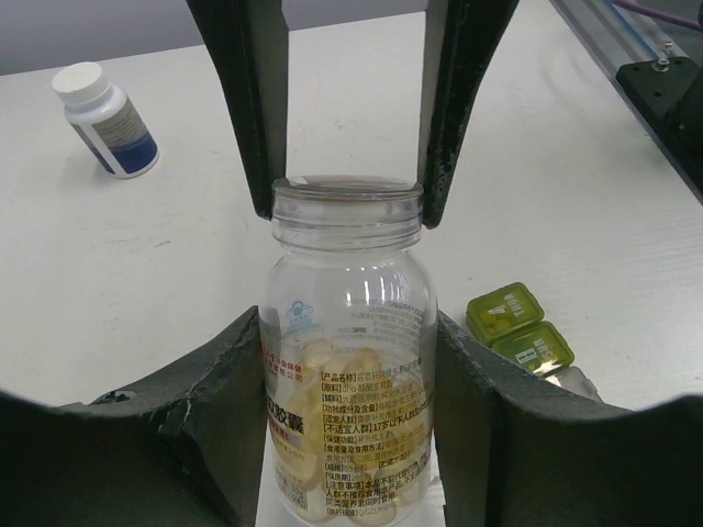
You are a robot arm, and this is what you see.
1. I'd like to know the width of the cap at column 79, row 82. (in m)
~0.036m
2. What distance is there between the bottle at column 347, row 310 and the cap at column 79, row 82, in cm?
~33.7cm
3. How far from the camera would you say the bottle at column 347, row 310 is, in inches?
~4.1in
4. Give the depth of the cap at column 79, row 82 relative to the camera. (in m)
~0.323m
